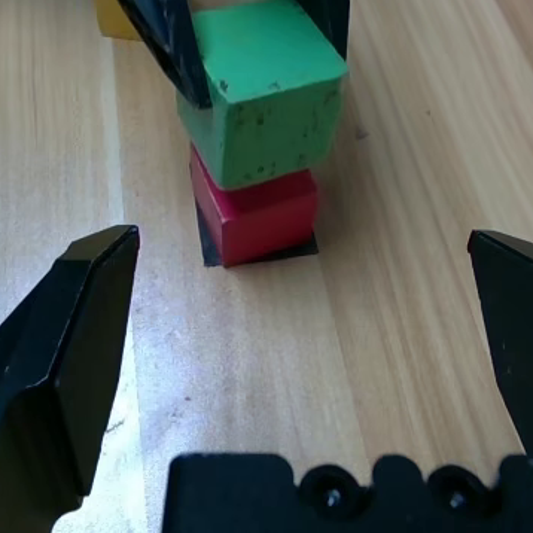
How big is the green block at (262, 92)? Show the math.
Physical size ≈ 5.8 cm
Edge pixels: (247, 5), (278, 176)
Apparent size = sqrt((278 - 247)^2 + (176 - 5)^2) = 174 px
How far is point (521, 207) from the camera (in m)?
0.26
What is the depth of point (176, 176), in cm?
27.2
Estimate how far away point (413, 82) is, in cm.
30.4
